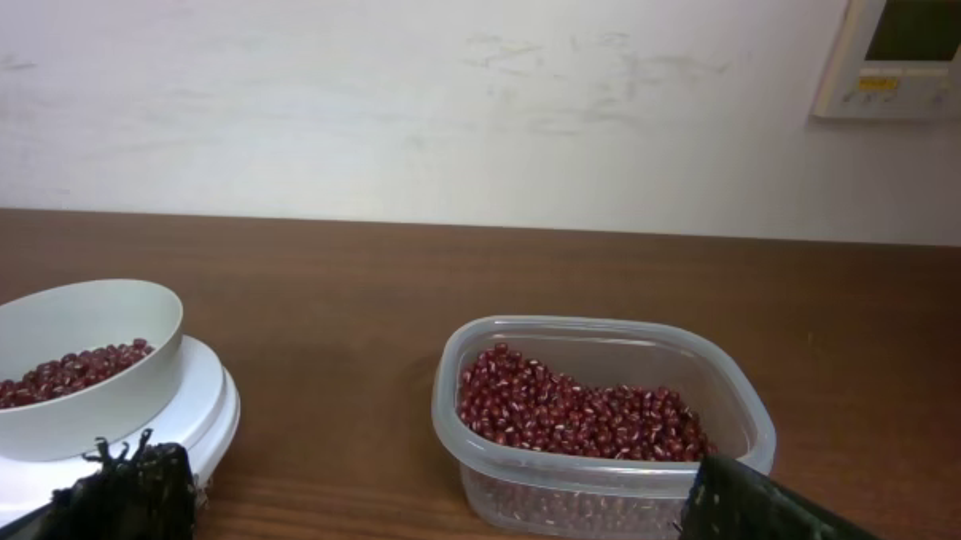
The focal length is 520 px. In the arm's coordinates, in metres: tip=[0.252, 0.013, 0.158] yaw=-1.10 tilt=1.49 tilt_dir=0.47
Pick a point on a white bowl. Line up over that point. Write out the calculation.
White bowl: at (86, 316)
Spot straight below the gripper: below the picture
Offset right in the picture ~ -0.232 m
Offset up in the picture ~ 0.207 m
Picture right, in the arm's axes = (cos(yaw), sin(yaw)) = (cos(-1.10), sin(-1.10)) = (0.454, -0.891)
Picture up, in the arm's axes = (-sin(yaw), cos(yaw)) = (0.891, 0.454)
Move = offset right * picture right + offset up * picture up = -0.232 * (0.454, -0.891) + 0.207 * (0.891, 0.454) = (0.079, 0.301) m
New position = tip + move = (0.252, 0.013) + (0.079, 0.301) = (0.331, 0.314) m
Distance to move = sqrt(0.079**2 + 0.301**2) = 0.311 m
Lined up already (within 0.02 m)? 0.311 >= 0.02, so no
